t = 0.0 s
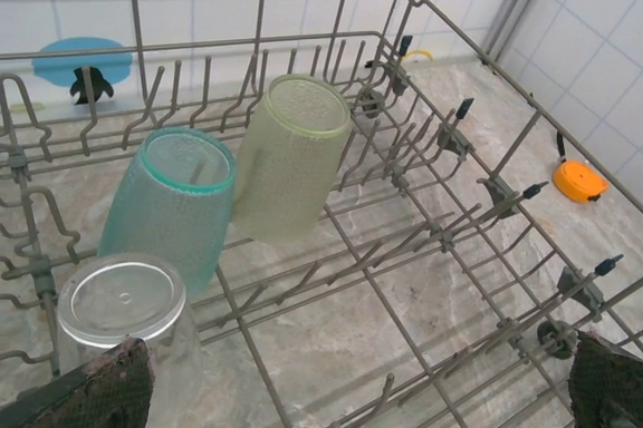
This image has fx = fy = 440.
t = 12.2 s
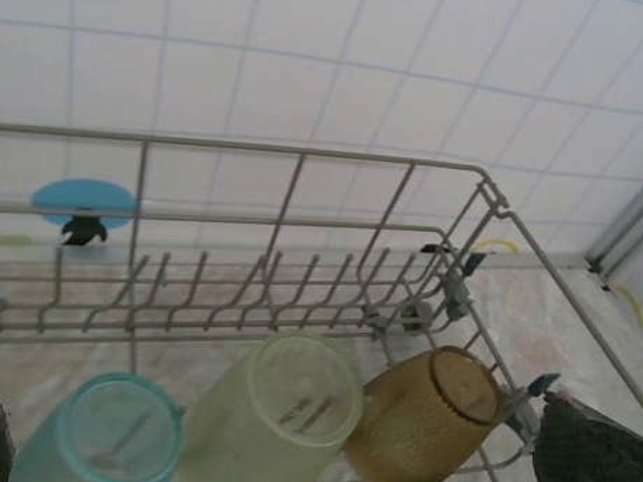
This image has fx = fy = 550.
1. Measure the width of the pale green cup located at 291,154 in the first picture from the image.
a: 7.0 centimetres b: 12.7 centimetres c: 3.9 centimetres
a
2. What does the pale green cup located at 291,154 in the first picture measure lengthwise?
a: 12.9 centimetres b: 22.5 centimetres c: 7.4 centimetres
a
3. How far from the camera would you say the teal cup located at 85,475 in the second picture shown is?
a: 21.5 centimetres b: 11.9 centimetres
a
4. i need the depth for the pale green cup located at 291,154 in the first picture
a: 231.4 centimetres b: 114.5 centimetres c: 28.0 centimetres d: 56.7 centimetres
c
